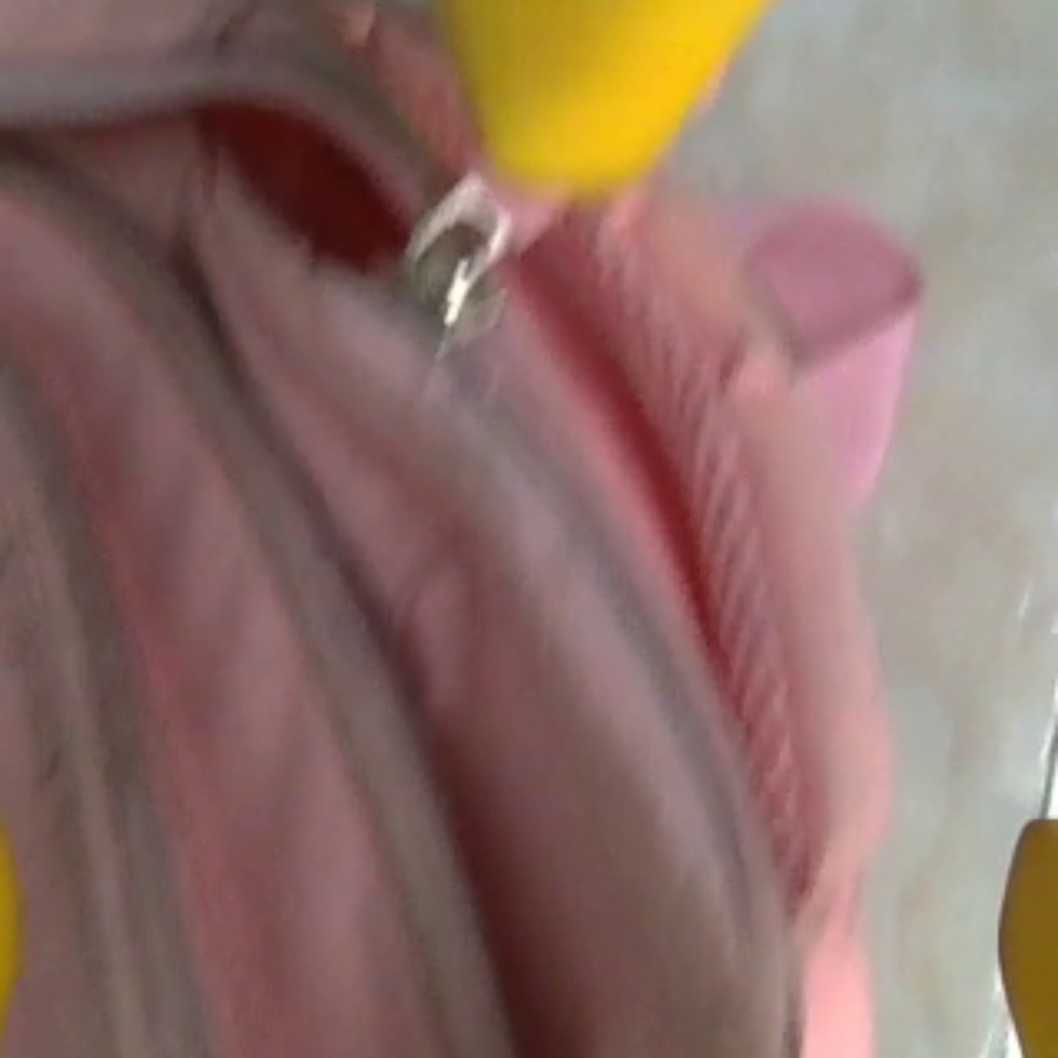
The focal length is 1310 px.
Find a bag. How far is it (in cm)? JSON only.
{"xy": [31, 393], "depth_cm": 18.0}
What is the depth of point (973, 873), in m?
0.216
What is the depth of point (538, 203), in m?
0.134
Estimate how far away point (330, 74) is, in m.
0.158
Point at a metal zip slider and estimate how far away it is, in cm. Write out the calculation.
Location: (459, 247)
Endpoints: (432, 208), (495, 317)
Size in pixels = √((495 − 432)² + (317 − 208)²) = 126 px
Actual size ≈ 1.4 cm
Depth = focal length × actual size / size in pixels = 1310 × 1.4 / 126 = 14.6 cm
